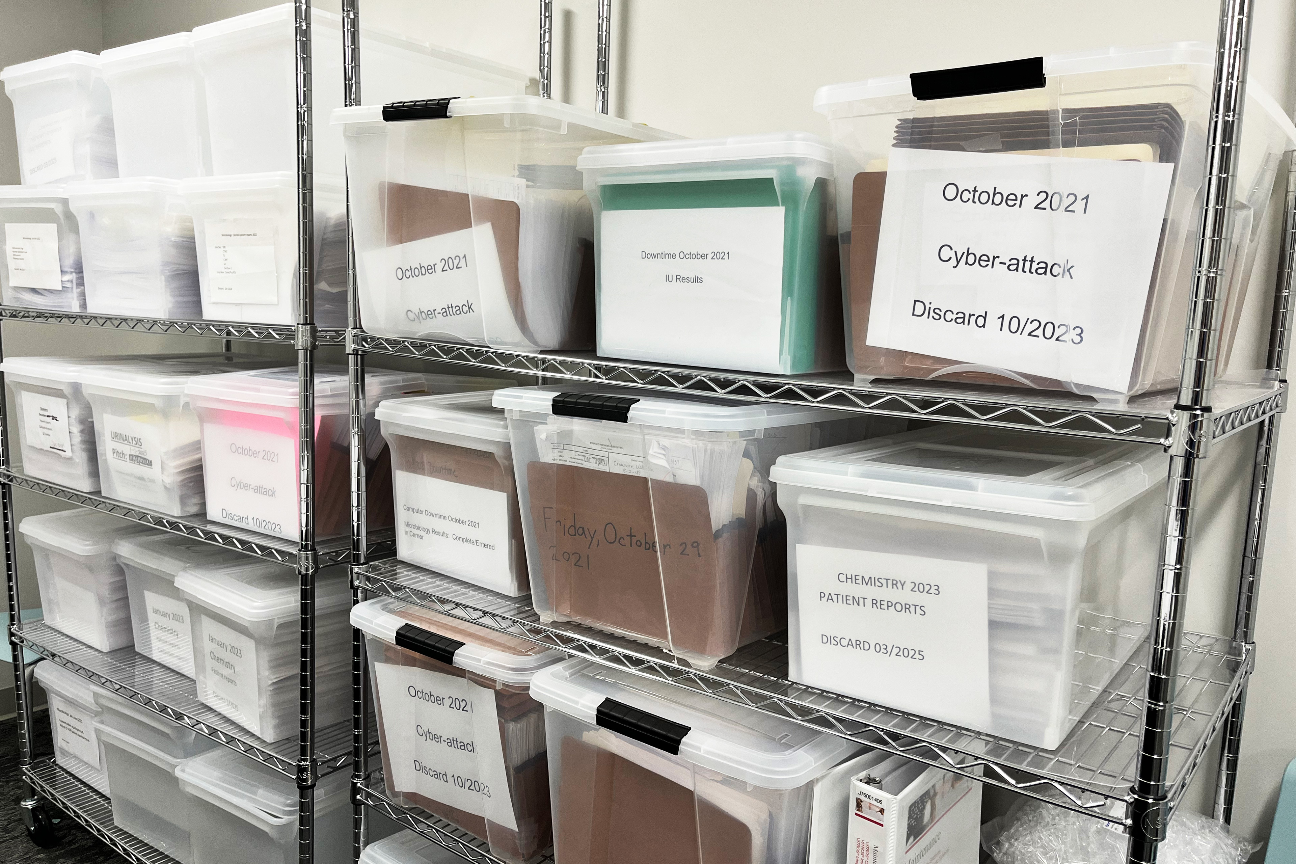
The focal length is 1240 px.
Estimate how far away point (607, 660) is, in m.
1.602
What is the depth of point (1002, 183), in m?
1.267
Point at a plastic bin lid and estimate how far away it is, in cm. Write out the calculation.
Location: (984, 470)
Edge pixels: (774, 466), (1163, 474)
Span in the image = sqrt((1163 - 774)^2 + (474 - 466)^2) = 389 px
True span: about 43.4 cm
Depth = focal length * true span / span in the image = 1240 * 43.4 / 389 = 138.3 cm
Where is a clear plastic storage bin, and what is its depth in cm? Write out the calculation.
Location: (973, 574)
Edge pixels: (791, 574), (1152, 570)
Span in the image = sqrt((1152 - 791)^2 + (574 - 570)^2) = 361 px
True span: about 39.2 cm
Depth = focal length * true span / span in the image = 1240 * 39.2 / 361 = 134.6 cm
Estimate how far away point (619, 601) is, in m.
1.592
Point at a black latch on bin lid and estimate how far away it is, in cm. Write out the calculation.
Location: (979, 79)
Edge pixels: (909, 87), (1044, 72)
Span in the image = sqrt((1044 - 909)^2 + (87 - 72)^2) = 136 px
True span: about 13.8 cm
Depth = focal length * true span / span in the image = 1240 * 13.8 / 136 = 125.8 cm
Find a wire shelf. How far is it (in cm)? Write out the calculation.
Location: (870, 395)
Edge pixels: (351, 344), (1278, 408)
Span in the image = sqrt((1278 - 351)^2 + (408 - 344)^2) = 929 px
True span: about 101.5 cm
Depth = focal length * true span / span in the image = 1240 * 101.5 / 929 = 135.5 cm
